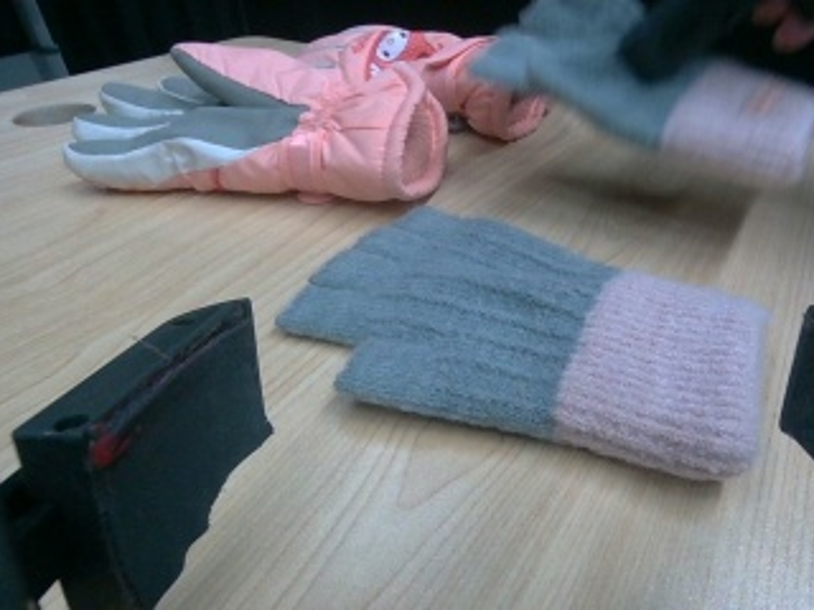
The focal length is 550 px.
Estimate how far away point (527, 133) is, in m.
0.35
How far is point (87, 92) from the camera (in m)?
0.42
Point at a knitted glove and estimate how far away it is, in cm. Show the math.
Location: (520, 339)
Edges: (310, 283), (758, 389)
Size in pixels = sqrt((758 - 310)^2 + (389 - 283)^2) = 460 px
True size ≈ 15.1 cm
Depth = focal length * true size / size in pixels = 550 * 15.1 / 460 = 18.1 cm
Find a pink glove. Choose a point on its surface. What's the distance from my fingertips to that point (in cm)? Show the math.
Where the fingertips would meet: at (520, 337), depth ≈ 11.2 cm
Pink glove: at (502, 113), depth ≈ 32.0 cm
Forward = object depth - fingertip depth = 32.0 - 11.2 = 20.8 cm
Right of the fingertips ≈ 0.9 cm
Down from the fingertips ≈ -11.8 cm
Distance = sqrt(forward^2 + right^2 + down^2) = sqrt(20.8^2 + 0.9^2 + (-11.8)^2) = 23.9 cm
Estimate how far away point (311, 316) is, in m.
0.19
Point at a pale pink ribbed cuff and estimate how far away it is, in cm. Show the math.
Location: (660, 397)
Edges: (576, 353), (759, 398)
Size in pixels = sqrt((759 - 576)^2 + (398 - 353)^2) = 188 px
True size ≈ 4.9 cm
Depth = focal length * true size / size in pixels = 550 * 4.9 / 188 = 14.3 cm
